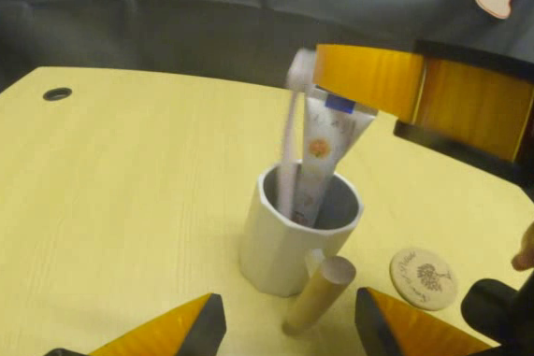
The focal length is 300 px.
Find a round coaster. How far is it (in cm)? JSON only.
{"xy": [420, 272], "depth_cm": 30.8}
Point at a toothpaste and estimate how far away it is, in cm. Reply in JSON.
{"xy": [337, 116], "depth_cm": 17.0}
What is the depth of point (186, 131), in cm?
41.5
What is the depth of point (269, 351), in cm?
19.7
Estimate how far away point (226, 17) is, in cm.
53.9
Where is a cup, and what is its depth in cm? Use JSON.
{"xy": [278, 242], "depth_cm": 20.2}
